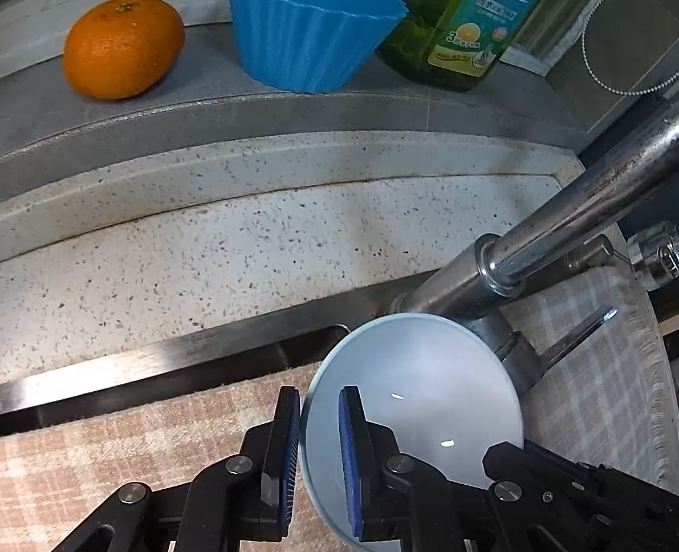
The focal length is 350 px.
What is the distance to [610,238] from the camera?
13.68 inches

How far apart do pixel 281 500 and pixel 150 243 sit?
0.675 ft

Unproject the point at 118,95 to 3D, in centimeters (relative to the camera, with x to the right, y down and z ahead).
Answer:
(-12.3, -10.7, 15.2)

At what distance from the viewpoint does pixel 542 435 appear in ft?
0.69

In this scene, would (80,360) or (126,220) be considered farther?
(126,220)

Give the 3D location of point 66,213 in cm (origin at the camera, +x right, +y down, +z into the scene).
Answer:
(-18.0, -4.6, 18.0)

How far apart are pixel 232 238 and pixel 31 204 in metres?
0.15

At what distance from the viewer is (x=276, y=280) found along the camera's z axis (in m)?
0.24

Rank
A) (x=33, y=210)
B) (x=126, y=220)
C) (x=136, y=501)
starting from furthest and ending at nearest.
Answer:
(x=126, y=220), (x=33, y=210), (x=136, y=501)

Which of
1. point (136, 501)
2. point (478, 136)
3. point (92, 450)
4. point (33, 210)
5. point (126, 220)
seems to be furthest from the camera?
point (478, 136)

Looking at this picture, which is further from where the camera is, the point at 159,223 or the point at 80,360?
the point at 159,223

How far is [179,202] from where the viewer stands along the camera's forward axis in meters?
0.23

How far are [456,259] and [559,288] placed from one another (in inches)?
6.94

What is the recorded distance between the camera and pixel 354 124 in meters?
0.24

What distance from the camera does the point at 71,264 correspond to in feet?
0.64

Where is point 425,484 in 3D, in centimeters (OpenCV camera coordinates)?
(2.1, 4.7, 6.9)

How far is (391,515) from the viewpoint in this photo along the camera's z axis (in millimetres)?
64

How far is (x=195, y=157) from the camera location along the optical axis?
20.3cm

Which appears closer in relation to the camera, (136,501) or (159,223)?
(136,501)

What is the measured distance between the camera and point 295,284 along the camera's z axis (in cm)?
23.8

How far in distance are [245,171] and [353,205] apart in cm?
9.3

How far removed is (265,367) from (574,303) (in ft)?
0.93

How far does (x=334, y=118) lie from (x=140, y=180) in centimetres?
13.8
